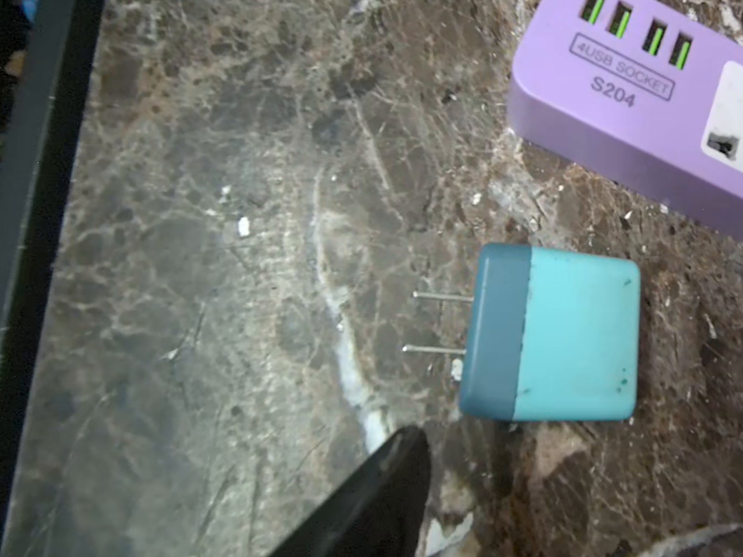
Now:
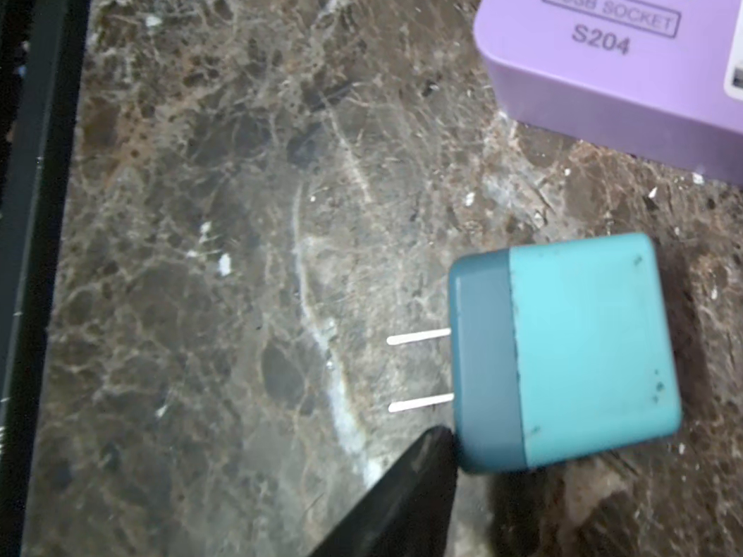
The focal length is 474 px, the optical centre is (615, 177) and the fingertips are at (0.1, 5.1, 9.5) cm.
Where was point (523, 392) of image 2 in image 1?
[522, 360]
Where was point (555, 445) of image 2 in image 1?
[538, 407]
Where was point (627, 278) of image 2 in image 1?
[616, 292]
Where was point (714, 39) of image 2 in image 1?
[697, 108]
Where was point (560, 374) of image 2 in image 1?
[553, 354]
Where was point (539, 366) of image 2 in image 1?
[539, 344]
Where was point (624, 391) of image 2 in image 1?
[597, 378]
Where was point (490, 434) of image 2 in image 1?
[490, 388]
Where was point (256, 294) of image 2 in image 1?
[273, 257]
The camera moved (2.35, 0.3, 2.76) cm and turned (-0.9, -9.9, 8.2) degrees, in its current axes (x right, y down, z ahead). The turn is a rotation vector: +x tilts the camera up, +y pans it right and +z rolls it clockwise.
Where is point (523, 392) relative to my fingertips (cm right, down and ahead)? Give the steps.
Same point in image 1: (522, 360)
Lens distortion: small
Without the rotation = (522, 360) rotated by (0.9, 9.9, -8.2) degrees = (631, 354)
Shift in x = 631 − 523 = 108 px
Pixels from centre = 631 − 615 = 16 px
Depth = (focal length × move right − pixels from centre × move ahead) / shift = (474 × 2.35 − 16 × 2.76) / 108 = (1113.9 − 44.16) / 108 = 1069.74 / 108 = 9.9 cm
Right of the camera ≈ -1.9 cm
Down from the camera ≈ 4.2 cm
Offset = (right, down, depth) − fingertips = (-1.9, 4.2, 9.9) − (0.1, 5.1, 9.5) = (-2.0, -0.9, 0.4) cm
Is that point where the fingertips would close? maybe
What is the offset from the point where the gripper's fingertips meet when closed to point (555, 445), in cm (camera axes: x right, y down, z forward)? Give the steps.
Same point in image 1: (538, 407)
Lens distortion: small
Without the rotation = (538, 407) rotated by (0.9, 9.9, -8.2) degrees = (653, 399)
Shift in x = 653 − 555 = 98 px
Pixels from centre = 653 − 615 = 38 px
Depth = (focal length × move right − pixels from centre × move ahead) / shift = (474 × 2.35 − 38 × 2.76) / 98 = (1113.9 − 104.88) / 98 = 1009.02 / 98 = 10.3 cm
Right of the camera ≈ -1.3 cm
Down from the camera ≈ 5.5 cm
Offset = (right, down, depth) − fingertips = (-1.3, 5.5, 10.3) − (0.1, 5.1, 9.5) = (-1.4, 0.4, 0.8) cm
Is that point where the fingertips would close? yes
